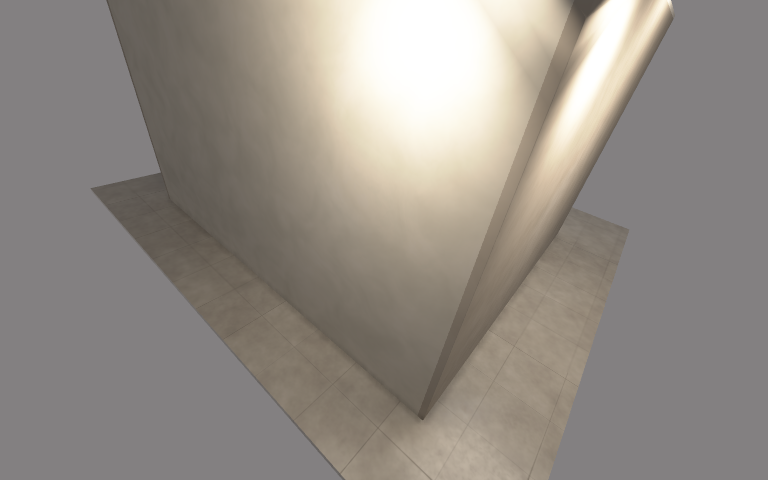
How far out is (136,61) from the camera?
2.980 metres

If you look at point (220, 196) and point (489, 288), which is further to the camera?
point (220, 196)

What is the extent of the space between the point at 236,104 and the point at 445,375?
228.1cm

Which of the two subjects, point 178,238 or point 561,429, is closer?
point 561,429

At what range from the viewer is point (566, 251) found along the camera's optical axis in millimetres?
4177

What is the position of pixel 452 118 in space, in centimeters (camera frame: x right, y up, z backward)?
(26.2, 46.4, -120.4)

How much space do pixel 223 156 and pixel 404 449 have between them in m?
2.565

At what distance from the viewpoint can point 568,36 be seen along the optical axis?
2.923 ft

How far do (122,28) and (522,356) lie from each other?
4657mm

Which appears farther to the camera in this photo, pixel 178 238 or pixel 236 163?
pixel 178 238

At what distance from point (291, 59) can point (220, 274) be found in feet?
7.365

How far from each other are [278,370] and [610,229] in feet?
16.541

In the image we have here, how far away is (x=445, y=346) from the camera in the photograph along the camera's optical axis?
5.724ft

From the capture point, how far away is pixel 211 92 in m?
2.303

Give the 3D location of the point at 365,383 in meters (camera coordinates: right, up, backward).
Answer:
(-0.139, -1.082, -2.376)

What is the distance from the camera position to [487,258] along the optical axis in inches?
53.09

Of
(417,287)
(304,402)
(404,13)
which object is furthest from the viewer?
(304,402)

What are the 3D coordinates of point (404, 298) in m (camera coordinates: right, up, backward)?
(0.118, -0.336, -1.810)

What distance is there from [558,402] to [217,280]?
313.3 centimetres

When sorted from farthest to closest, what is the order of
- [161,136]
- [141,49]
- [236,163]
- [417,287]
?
[161,136] → [141,49] → [236,163] → [417,287]

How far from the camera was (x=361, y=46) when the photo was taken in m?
1.338

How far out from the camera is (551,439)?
2208 mm

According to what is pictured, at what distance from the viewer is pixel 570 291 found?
352.6cm
